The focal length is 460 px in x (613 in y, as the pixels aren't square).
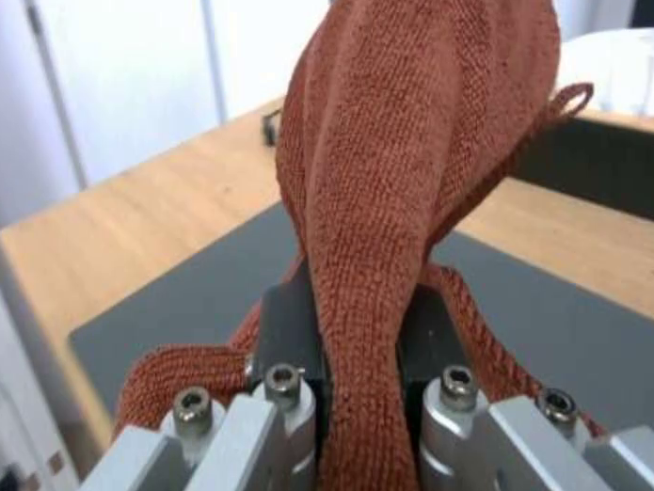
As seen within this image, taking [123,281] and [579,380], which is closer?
[579,380]

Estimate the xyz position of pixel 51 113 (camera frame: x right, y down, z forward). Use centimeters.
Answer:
(-71.7, -25.8, 116.5)

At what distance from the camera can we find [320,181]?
11.4cm

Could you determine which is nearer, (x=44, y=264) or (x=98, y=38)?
(x=44, y=264)

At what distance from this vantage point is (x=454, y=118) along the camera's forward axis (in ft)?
0.414

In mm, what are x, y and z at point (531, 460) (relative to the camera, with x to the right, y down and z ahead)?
(30, 24, 69)

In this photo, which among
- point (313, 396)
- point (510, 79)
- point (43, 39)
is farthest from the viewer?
point (43, 39)

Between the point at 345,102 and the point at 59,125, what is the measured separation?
4.250 feet

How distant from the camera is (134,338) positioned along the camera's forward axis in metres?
0.479

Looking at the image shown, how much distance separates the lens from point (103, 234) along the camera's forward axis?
0.650 meters

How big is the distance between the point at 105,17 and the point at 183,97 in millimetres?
256

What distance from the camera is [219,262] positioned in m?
0.565

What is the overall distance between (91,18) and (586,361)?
1233 millimetres

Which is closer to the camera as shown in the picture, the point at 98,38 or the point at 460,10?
the point at 460,10

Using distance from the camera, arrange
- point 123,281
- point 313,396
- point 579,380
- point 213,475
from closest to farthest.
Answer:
1. point 213,475
2. point 313,396
3. point 579,380
4. point 123,281

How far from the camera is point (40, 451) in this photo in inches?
44.33

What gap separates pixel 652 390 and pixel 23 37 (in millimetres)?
1328

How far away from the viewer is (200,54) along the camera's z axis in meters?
1.354

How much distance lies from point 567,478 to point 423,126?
6.9cm

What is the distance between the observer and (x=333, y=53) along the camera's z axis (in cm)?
13.7

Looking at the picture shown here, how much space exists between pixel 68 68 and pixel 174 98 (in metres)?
0.280

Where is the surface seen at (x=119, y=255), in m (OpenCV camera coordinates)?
(-0.281, 0.011, 0.608)

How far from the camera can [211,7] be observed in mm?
1351
